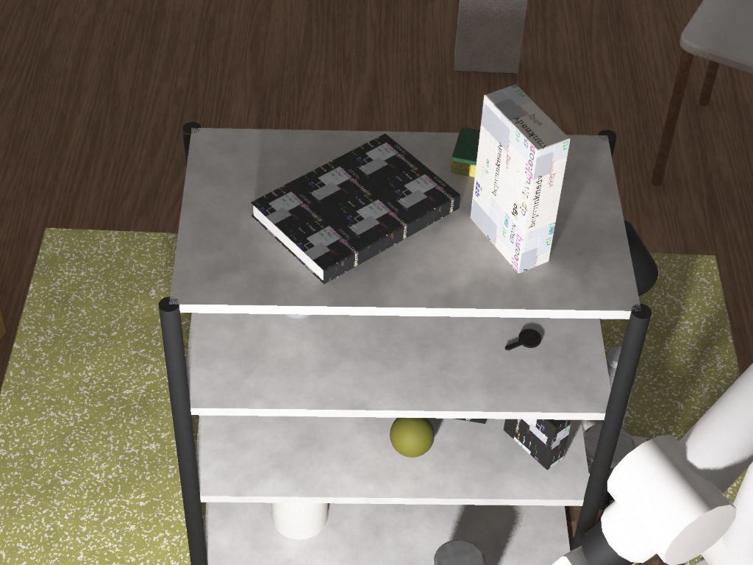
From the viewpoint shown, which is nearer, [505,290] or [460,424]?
[505,290]

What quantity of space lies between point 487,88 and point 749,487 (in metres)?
2.355

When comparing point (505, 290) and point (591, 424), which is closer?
point (505, 290)

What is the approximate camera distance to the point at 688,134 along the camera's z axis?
3706 mm

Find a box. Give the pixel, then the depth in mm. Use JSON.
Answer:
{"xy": [518, 177], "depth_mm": 1394}

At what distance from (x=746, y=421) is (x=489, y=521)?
626mm

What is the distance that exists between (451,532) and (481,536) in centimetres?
4.0

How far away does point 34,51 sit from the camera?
3865mm

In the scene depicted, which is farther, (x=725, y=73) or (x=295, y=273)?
(x=725, y=73)

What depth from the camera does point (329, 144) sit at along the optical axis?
5.265ft

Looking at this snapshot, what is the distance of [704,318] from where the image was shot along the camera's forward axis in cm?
216.7

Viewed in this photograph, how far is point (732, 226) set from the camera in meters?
3.461

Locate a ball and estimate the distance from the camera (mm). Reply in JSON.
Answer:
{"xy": [412, 436], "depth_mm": 1689}

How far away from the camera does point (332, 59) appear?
3.881m

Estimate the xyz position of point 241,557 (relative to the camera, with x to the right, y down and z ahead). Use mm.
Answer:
(-181, 368, 1822)

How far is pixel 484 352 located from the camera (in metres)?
1.622

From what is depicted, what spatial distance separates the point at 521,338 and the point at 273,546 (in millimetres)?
471

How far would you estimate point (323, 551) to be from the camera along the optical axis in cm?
183.2

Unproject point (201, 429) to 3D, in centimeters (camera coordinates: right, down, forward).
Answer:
(-22.5, 18.9, 174.8)
